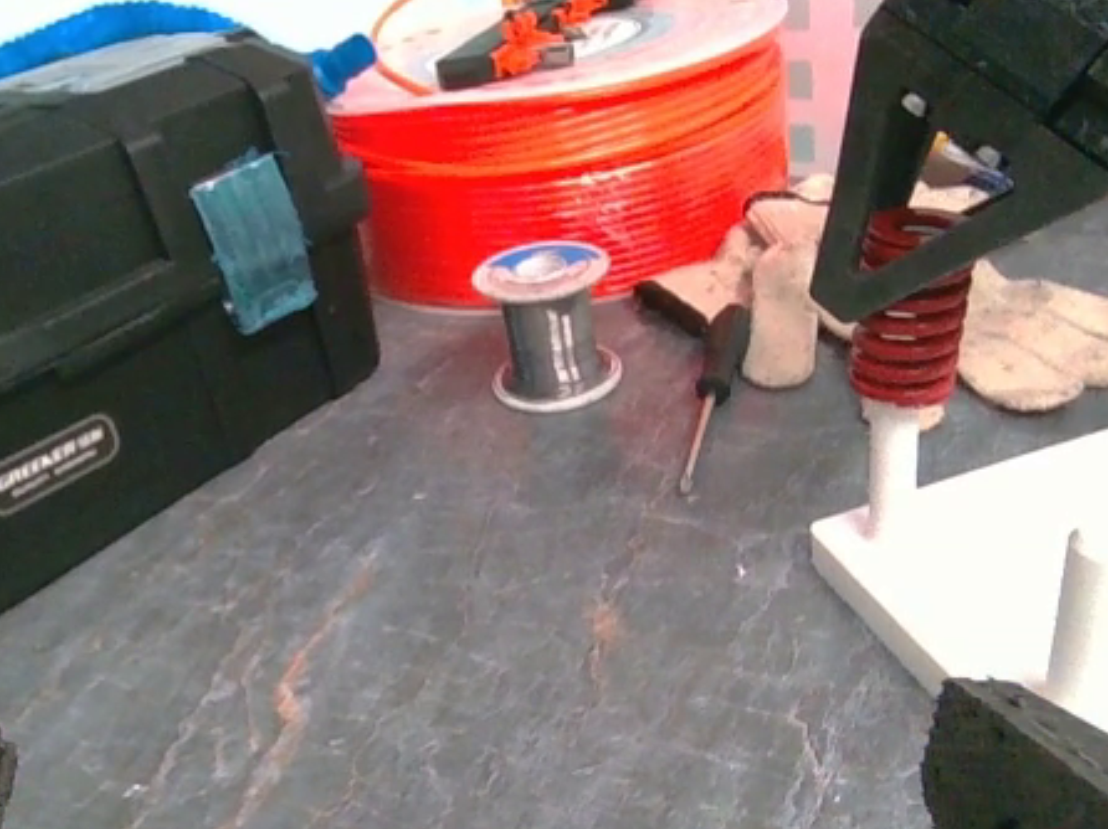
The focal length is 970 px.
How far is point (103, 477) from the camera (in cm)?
42.6
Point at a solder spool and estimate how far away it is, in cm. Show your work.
Location: (555, 373)
Opposite edges: (537, 245), (558, 410)
Size in the image = √((558 - 537)² + (410 - 245)²) = 166 px
Actual size ≈ 8.2 cm
Distance from the camera = focal length · actual size / size in the image = 970 · 8.2 / 166 = 47.9 cm
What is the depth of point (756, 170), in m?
0.580
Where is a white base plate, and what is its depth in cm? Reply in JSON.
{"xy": [957, 589], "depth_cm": 30.3}
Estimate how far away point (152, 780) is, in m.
0.320
